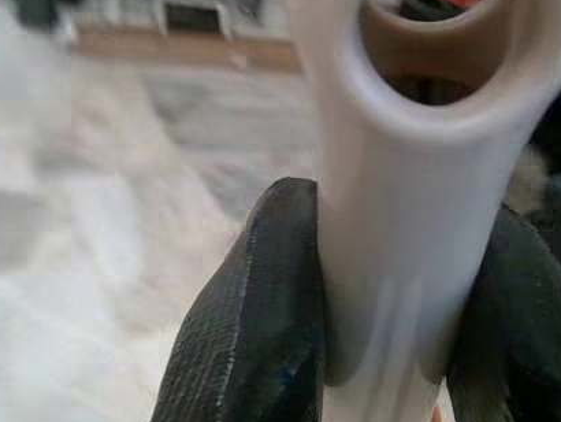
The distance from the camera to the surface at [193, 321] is 6.9 centimeters.
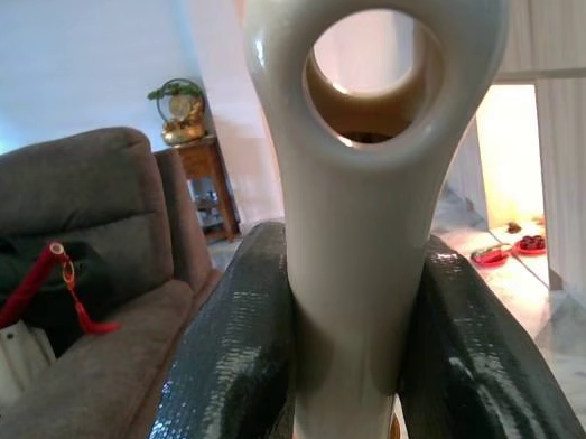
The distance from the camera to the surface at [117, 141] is 99.8 centimeters.
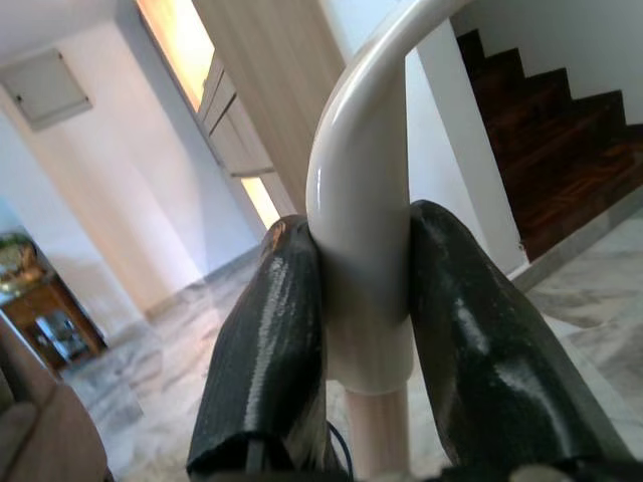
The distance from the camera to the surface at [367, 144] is 7.1 centimeters.
